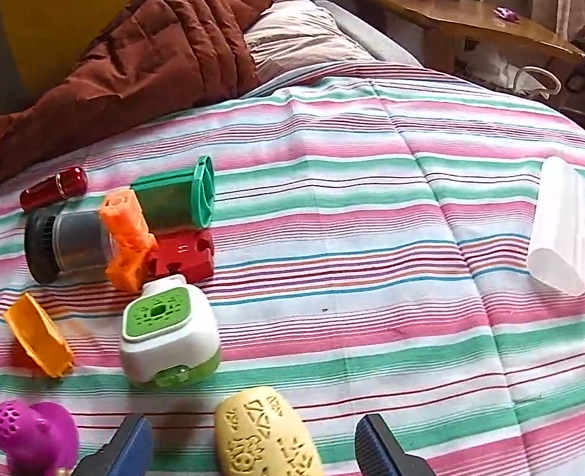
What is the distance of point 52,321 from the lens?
0.221m

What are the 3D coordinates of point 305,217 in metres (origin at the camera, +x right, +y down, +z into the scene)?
(0.010, -0.015, 0.276)

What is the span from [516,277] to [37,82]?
1039 millimetres

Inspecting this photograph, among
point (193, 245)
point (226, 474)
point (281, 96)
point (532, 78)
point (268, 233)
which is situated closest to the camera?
point (226, 474)

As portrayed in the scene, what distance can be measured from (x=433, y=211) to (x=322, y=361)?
5.99 inches

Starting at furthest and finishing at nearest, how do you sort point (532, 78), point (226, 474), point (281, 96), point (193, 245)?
point (532, 78) → point (281, 96) → point (193, 245) → point (226, 474)

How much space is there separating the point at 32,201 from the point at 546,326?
0.440 metres

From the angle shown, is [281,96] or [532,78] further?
[532,78]

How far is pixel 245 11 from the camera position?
537 millimetres

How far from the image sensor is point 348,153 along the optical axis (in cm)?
33.3

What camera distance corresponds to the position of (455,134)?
1.178ft

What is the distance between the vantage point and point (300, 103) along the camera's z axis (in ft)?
1.291

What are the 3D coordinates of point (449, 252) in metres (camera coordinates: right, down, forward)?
(0.111, 0.006, 0.250)

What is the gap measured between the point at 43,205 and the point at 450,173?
378 millimetres

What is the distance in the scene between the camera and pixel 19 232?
11.50 inches

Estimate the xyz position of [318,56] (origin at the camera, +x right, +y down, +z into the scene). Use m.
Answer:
(0.040, -0.251, 0.473)

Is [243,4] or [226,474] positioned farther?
[243,4]

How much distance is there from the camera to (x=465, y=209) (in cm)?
28.0

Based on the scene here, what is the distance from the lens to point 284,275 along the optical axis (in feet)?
0.793

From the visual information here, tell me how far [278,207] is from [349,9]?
1045mm

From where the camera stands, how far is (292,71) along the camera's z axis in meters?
0.446

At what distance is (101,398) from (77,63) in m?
0.477

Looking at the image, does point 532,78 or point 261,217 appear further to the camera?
point 532,78
